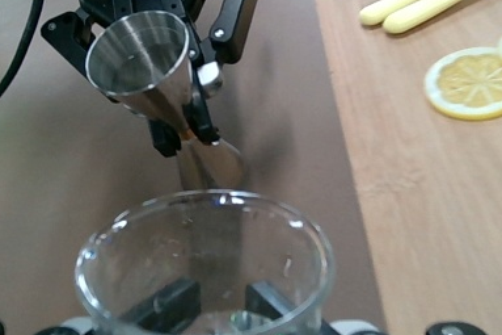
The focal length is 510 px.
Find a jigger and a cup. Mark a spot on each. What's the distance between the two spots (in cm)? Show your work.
Jigger: pixel (147, 74), depth ≈ 21.1 cm
Cup: pixel (206, 310), depth ≈ 14.4 cm
Difference across the image ≈ 7.8 cm
Depth difference = 21.1 - 14.4 = 6.7 cm
Total distance = √(difference across the image² + depth difference²) = √(7.8² + 6.7²) = 10.3 cm
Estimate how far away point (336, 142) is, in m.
0.323
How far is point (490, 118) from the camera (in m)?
0.265
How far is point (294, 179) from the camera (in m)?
0.313
